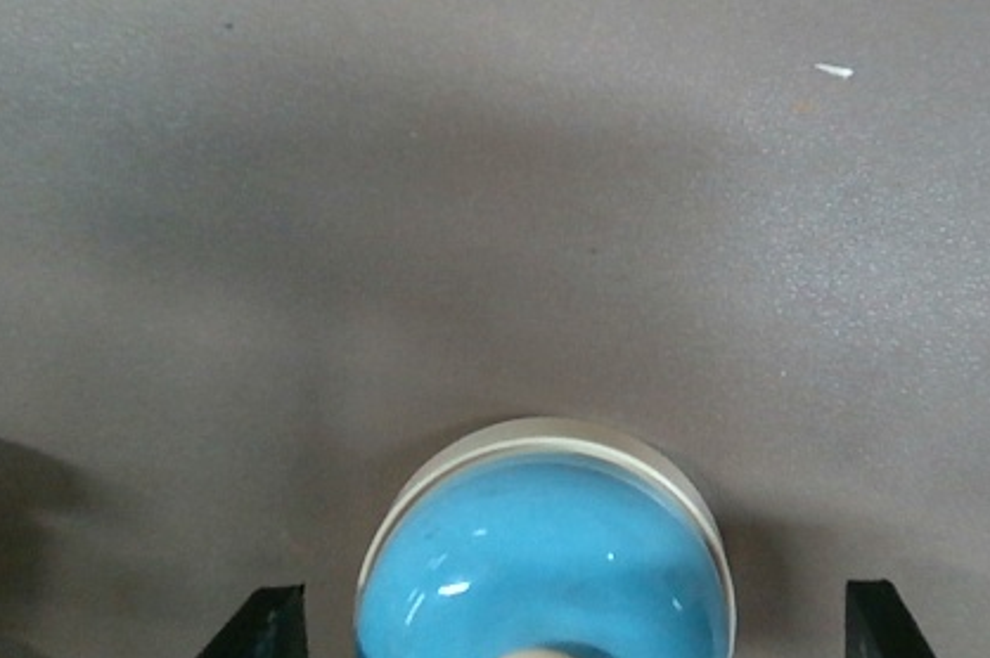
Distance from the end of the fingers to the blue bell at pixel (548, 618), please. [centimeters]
3.8
